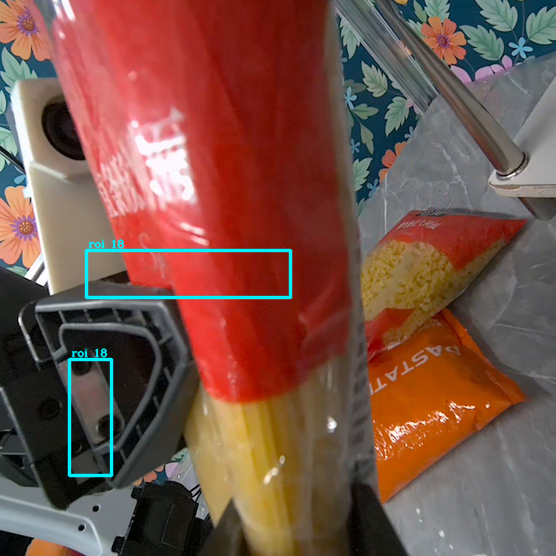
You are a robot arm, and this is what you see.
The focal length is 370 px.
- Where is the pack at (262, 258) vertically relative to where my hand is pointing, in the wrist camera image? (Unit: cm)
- 6.4 centimetres up
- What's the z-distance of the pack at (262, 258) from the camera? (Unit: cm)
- around 6.2 centimetres
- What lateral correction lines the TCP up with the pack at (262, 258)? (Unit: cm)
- 0.5 centimetres to the left
